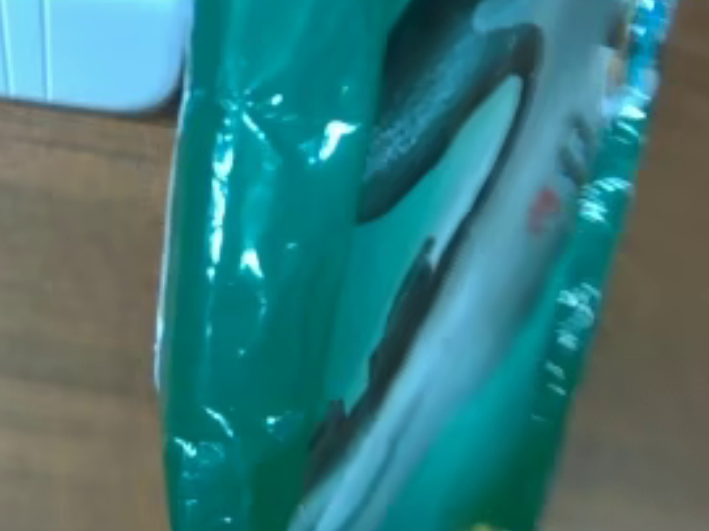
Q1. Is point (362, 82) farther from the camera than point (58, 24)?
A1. No

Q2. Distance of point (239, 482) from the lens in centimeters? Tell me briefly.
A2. Point (239, 482) sits 7.9 cm from the camera.

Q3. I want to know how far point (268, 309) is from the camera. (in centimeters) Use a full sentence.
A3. From where the picture was taken, point (268, 309) is about 7.8 cm away.

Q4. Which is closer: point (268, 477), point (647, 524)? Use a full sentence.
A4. In the comparison between point (268, 477) and point (647, 524), the closer to the camera is point (268, 477).

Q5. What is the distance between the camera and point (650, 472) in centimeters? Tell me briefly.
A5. By my estimate, point (650, 472) is 25.2 cm from the camera.

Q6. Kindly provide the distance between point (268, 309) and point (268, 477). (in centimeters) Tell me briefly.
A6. Going straight from point (268, 309) to point (268, 477) covers 1.6 cm.

